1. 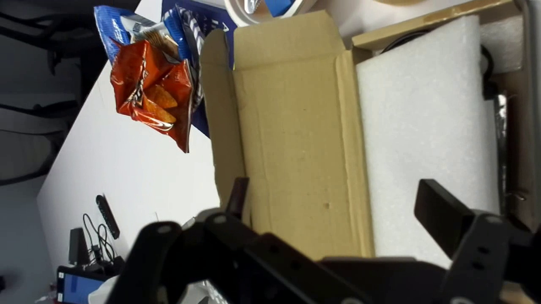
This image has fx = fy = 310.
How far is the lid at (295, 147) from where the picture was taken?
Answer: around 31.1 cm
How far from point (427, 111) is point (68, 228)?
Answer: around 198.1 cm
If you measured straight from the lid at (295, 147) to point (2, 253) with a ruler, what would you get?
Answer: around 291.0 cm
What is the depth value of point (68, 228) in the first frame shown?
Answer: around 170.6 cm
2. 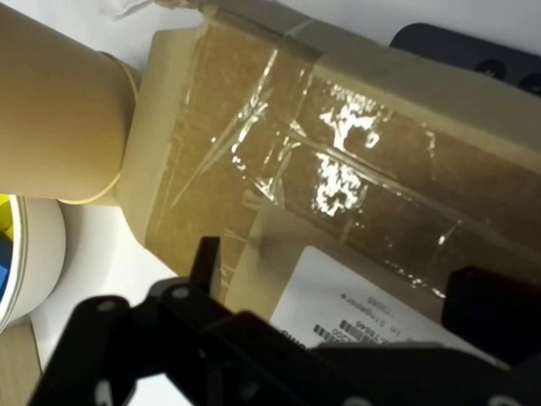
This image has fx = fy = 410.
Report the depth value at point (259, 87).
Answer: around 15.9 cm
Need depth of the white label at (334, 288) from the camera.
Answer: around 15.7 cm
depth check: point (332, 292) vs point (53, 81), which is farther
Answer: point (53, 81)
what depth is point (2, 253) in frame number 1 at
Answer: around 227.9 cm
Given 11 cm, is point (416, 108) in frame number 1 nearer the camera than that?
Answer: no
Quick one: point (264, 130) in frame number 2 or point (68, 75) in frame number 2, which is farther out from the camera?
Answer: point (68, 75) in frame number 2
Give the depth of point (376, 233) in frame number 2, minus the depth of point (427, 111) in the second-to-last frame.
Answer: -7.9 cm
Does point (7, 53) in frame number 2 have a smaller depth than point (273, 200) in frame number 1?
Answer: yes
